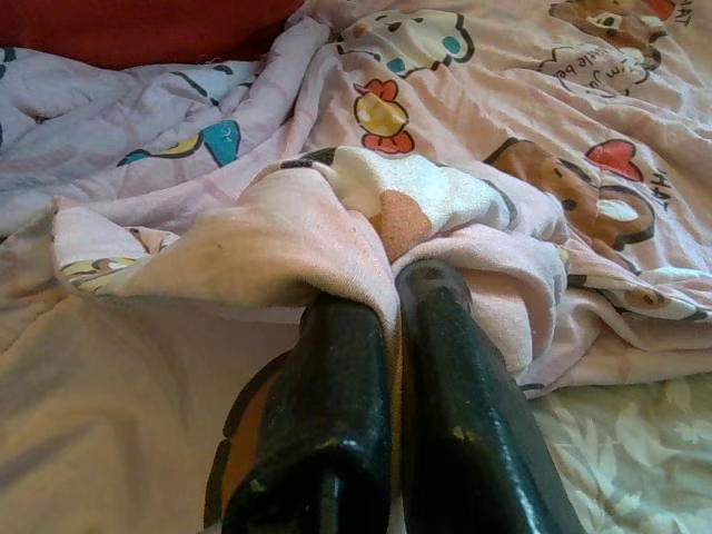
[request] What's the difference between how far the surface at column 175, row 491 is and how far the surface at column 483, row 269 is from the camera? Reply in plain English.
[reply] I'd say 147 mm.
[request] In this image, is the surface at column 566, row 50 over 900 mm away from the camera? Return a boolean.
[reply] False
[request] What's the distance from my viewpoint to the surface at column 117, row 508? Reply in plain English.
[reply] About 249 mm.
